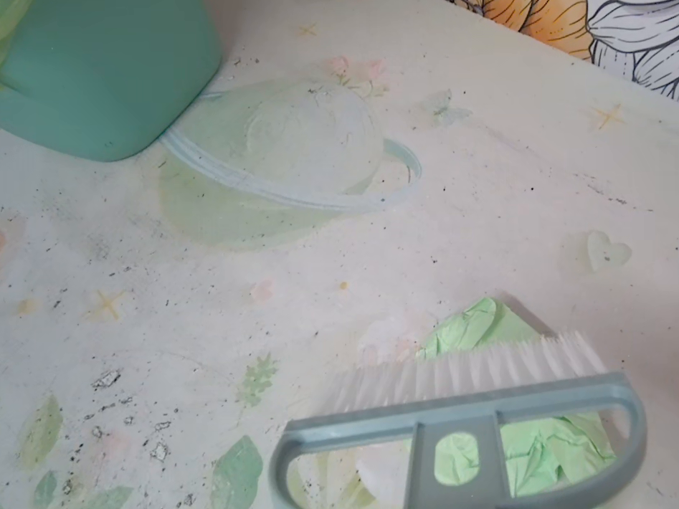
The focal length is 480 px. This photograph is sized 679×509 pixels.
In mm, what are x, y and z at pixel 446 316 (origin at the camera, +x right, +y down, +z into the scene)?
(73, 40, 316)

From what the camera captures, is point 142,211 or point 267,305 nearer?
point 267,305

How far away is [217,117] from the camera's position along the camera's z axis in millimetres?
503

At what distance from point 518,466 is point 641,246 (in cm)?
17.9

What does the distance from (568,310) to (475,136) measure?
6.83 inches

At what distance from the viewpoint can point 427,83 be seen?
0.462 meters

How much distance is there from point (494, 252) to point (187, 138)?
1.003ft

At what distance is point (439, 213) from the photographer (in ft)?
1.234

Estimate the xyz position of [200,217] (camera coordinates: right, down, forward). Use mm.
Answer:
(-106, -27, 438)

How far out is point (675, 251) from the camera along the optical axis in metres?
0.303

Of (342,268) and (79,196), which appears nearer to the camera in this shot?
(342,268)

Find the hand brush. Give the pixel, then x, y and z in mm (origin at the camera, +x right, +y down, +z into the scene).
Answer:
(454, 412), at (29, 37, 116)

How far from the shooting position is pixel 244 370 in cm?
35.0

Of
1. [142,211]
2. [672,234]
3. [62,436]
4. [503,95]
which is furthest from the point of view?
[142,211]

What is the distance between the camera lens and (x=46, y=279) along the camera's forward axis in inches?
17.40

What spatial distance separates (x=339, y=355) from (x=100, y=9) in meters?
0.300

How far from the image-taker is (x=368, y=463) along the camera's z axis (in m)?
0.291

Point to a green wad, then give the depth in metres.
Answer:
(479,322), 0.294 metres

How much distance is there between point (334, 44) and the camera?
527mm
